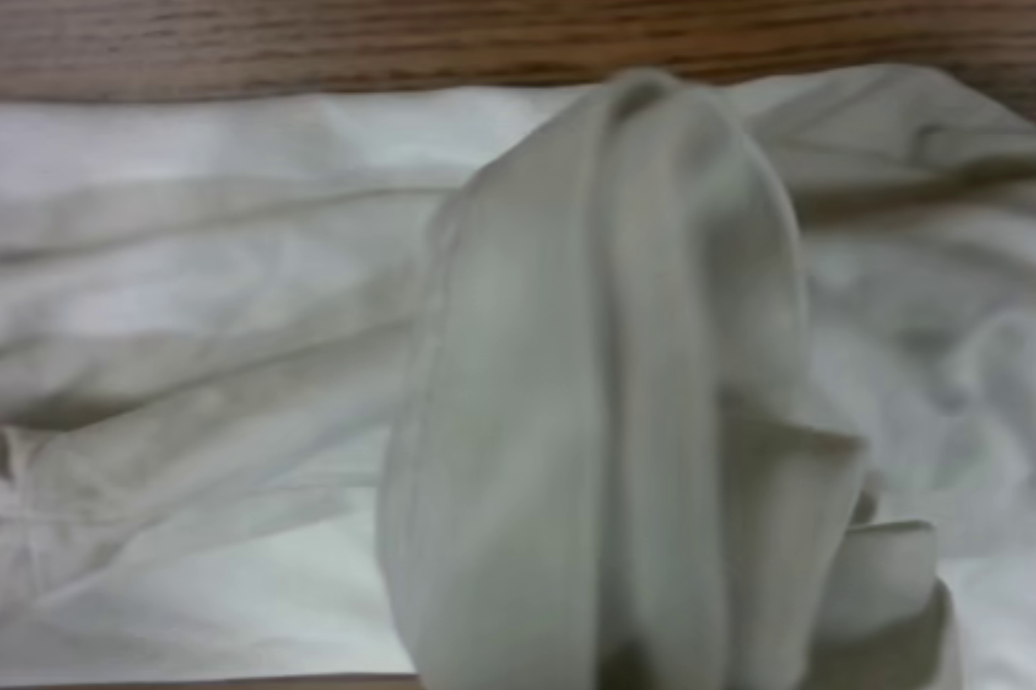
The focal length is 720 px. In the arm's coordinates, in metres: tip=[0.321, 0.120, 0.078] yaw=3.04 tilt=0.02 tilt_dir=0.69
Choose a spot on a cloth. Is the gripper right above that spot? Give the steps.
Cloth: pixel (951, 303)
Where the gripper would land: (602, 376)
Error right in the image ≈ 0.078 m
Error up in the image ≈ 0.021 m
Image right, in the arm's axes = (cos(yaw), sin(yaw)) = (cos(3.04), sin(3.04)) = (-0.995, 0.101)
Image up, in the arm's axes = (-sin(yaw), cos(yaw)) = (-0.101, -0.995)
Move = error right · image right + error up · image up = 0.078 · (-0.995, 0.101) + 0.021 · (-0.101, -0.995) = (-0.080, -0.013) m
New position = tip + move = (0.321, 0.120) + (-0.080, -0.013) = (0.241, 0.107) m
Length of the move = √((-0.080)² + (-0.013)²) = 0.081 m
Lined up (within 0.02 m)? 0.081 ≥ 0.02, so no
